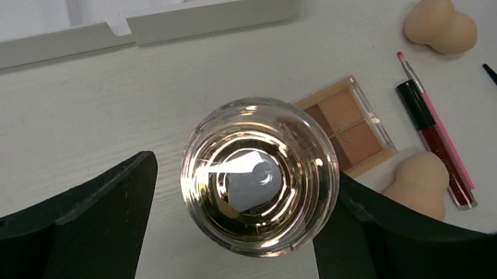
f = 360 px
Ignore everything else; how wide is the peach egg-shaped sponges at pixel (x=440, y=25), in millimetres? 36
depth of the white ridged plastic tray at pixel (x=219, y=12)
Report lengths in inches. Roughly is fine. 10
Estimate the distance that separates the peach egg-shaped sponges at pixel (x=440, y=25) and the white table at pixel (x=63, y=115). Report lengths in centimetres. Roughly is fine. 28
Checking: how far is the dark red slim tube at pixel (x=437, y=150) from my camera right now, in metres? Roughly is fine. 0.27
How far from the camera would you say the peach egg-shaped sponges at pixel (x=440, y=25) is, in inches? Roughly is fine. 10
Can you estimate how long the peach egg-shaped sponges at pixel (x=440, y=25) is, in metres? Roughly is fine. 0.05
